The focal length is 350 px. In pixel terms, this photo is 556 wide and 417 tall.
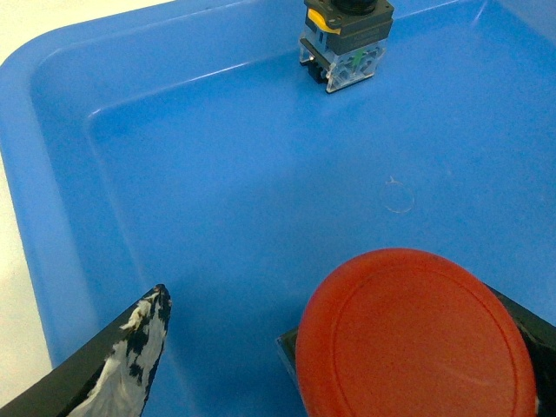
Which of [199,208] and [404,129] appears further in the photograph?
[404,129]

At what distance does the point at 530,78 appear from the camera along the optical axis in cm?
20.7

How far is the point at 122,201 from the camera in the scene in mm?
146

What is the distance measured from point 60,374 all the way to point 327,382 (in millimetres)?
51

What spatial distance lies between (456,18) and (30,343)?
0.287 m

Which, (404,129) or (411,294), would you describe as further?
(404,129)

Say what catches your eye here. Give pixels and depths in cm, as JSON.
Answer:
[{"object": "red cap", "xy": [417, 338], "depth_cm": 6.2}]

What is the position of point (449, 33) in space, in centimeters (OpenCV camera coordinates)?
(10.4, -11.7, 22.1)

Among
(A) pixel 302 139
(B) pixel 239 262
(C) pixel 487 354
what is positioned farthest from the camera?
(A) pixel 302 139

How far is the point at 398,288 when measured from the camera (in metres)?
0.065

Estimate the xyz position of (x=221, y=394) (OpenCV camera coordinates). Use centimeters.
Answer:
(-2.1, 5.9, 11.5)

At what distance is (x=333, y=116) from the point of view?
178mm

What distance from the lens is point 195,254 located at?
13.8 cm

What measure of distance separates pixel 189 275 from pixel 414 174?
111 mm

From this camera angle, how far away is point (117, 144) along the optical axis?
6.31 inches

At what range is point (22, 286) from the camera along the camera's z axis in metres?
0.130

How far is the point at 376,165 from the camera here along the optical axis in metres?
0.166

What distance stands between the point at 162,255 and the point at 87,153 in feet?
0.195
